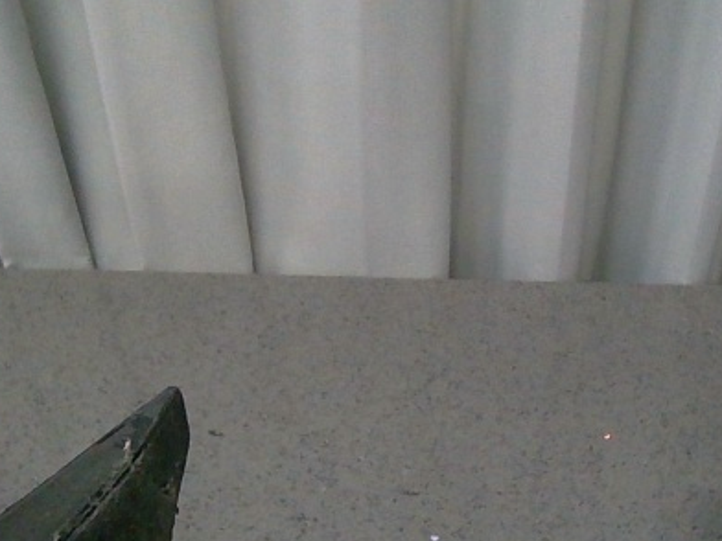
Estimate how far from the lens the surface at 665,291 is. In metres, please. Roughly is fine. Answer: Somewhere near 0.60 metres.
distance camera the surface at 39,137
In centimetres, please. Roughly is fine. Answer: Approximately 60 centimetres.
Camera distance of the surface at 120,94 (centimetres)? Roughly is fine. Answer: It's about 56 centimetres away.
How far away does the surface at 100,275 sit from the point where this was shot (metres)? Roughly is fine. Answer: The camera is 0.65 metres from the surface at 100,275.
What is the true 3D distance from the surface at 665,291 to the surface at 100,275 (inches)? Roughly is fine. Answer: They're about 19 inches apart.
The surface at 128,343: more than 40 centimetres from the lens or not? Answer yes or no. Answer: yes
